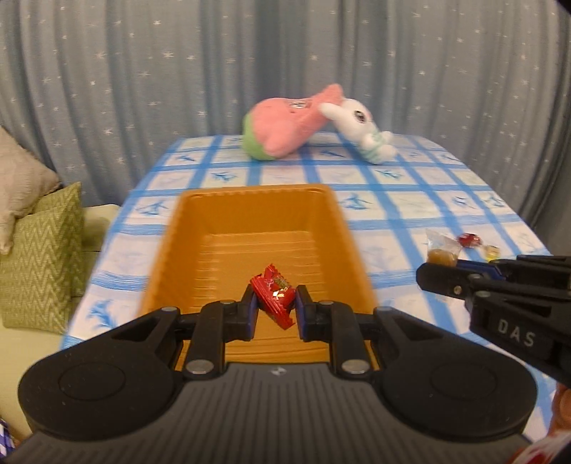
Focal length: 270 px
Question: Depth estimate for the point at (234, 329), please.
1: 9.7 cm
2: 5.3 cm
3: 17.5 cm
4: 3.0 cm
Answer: 1

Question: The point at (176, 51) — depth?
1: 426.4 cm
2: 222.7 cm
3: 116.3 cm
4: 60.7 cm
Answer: 4

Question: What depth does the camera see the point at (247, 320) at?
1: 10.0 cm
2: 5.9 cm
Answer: 1

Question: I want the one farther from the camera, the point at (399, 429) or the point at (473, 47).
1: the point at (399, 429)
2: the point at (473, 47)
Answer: 2

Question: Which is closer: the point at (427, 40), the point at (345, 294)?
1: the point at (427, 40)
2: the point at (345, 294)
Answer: 2

